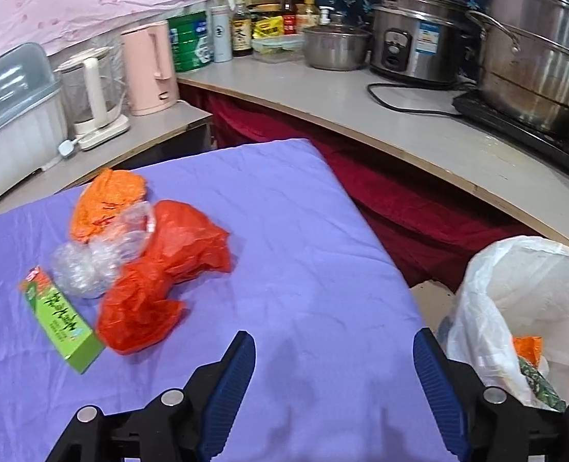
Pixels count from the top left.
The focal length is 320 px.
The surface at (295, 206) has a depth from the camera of 38.6 cm.
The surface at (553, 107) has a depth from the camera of 37.2 cm.
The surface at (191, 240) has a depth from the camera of 27.4 cm.
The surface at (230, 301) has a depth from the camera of 28.7 cm.
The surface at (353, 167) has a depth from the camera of 59.2 cm.
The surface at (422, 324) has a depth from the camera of 26.9 cm.
